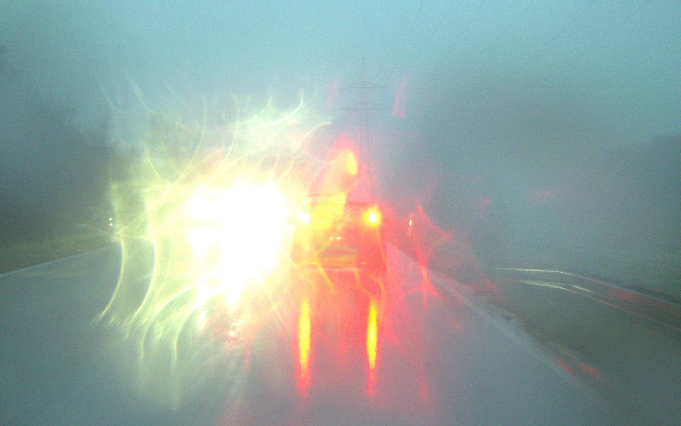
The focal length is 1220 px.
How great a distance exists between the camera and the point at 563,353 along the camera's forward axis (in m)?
12.2

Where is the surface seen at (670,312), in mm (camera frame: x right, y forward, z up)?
(2757, 10069, -852)

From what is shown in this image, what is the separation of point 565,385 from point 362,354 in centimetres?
1030

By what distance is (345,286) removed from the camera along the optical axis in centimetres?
1997

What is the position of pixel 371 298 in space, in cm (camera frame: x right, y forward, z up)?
(55, 2011, -146)

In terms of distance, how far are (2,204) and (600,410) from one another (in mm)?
30961

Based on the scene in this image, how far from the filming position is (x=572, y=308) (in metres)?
14.5

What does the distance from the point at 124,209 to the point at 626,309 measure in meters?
28.0

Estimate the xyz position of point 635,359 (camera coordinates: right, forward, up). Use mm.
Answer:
(2505, 10232, -1260)

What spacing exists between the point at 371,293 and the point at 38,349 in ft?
30.7

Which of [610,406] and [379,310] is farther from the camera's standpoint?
[379,310]

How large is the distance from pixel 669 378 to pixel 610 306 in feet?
11.3

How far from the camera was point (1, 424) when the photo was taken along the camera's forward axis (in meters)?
8.02

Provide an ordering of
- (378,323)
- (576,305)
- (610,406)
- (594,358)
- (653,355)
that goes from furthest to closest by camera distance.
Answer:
(378,323), (576,305), (594,358), (653,355), (610,406)

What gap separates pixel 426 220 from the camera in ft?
126

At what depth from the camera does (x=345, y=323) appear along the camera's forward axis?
65.6 ft

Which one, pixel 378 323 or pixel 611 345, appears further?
pixel 378 323

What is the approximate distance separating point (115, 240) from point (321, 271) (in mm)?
19381

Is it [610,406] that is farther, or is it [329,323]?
[329,323]

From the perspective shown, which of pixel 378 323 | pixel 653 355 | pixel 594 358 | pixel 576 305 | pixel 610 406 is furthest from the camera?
pixel 378 323

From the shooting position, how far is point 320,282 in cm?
2002

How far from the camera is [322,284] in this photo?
788 inches

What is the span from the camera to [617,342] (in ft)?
37.9
